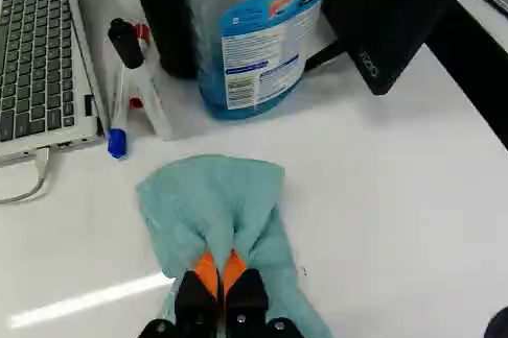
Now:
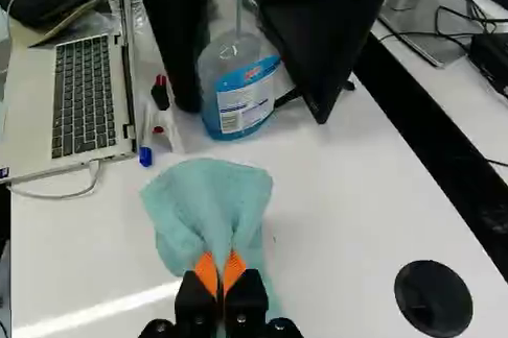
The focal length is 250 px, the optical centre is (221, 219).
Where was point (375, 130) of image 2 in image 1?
[449, 108]
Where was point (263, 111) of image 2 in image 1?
[290, 75]
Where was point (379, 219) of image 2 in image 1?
[460, 241]
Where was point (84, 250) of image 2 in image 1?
[26, 284]
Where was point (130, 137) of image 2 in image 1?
[94, 114]
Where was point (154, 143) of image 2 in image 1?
[129, 124]
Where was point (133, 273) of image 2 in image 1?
[96, 322]
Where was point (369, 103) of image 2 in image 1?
[438, 70]
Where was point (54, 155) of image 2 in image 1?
out of view
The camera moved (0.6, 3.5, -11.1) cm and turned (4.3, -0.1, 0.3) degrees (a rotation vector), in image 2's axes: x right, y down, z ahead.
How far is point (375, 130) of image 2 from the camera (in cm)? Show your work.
Same point in image 1: (449, 108)
Lens distortion: small
With the camera's turn undone = (449, 108) rotated by (-4.3, 0.1, -0.3) degrees = (442, 128)
Shift in x = 442 − 375 = 67 px
Pixels from centre = 442 − 221 = 221 px
Depth = (focal length × move right − pixels from centre × move ahead) ÷ shift = (250 × 0.6 − 221 × (-11.1)) ÷ 67 = (150 − (-2453.1)) ÷ 67 = 2603.1 ÷ 67 = 38.9 cm
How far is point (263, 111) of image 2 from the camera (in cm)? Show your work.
Same point in image 1: (290, 75)
Lens distortion: small
With the camera's turn undone = (290, 75) rotated by (-4.3, 0.1, -0.3) degrees = (287, 99)
Shift in x = 287 − 263 = 24 px
Pixels from centre = 287 − 221 = 66 px
Depth = (focal length × move right − pixels from centre × move ahead) ÷ shift = (250 × 0.6 − 66 × (-11.1)) ÷ 24 = (150 − (-732.6)) ÷ 24 = 882.6 ÷ 24 = 36.8 cm
